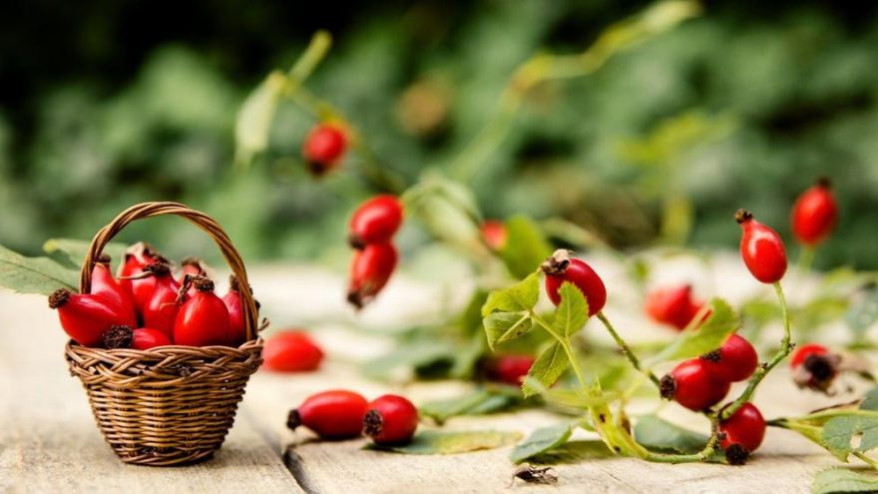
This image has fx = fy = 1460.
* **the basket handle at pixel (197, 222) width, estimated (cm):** 3.9
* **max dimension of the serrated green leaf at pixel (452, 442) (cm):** 4.4
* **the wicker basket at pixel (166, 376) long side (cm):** 6.9
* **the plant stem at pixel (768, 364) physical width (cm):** 0.2
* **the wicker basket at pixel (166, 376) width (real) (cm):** 4.9
